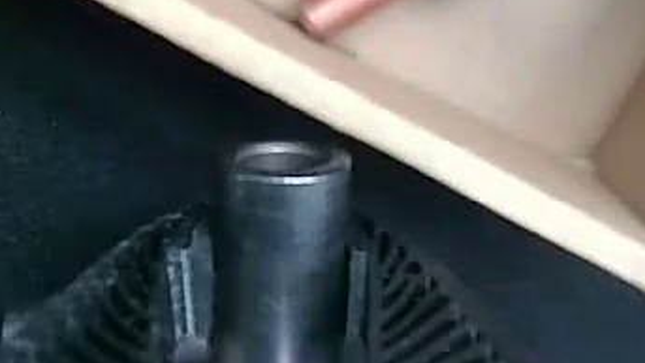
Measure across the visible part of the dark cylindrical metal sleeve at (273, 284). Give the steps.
True span ≈ 1.9 cm
Edge pixels: (215, 283), (347, 286)
Span in the image = √((347 − 215)² + (286 − 283)²) = 132 px
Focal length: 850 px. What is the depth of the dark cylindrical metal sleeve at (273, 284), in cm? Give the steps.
Distance from the camera = focal length × true span / span in the image = 850 × 1.9 / 132 = 12.2 cm
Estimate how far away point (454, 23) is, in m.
0.16
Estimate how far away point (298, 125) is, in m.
0.16
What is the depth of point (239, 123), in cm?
16.0
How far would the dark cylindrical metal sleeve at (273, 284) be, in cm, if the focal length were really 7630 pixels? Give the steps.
Distance from the camera = focal length × true span / span in the image = 7630 × 1.9 / 132 = 109.8 cm
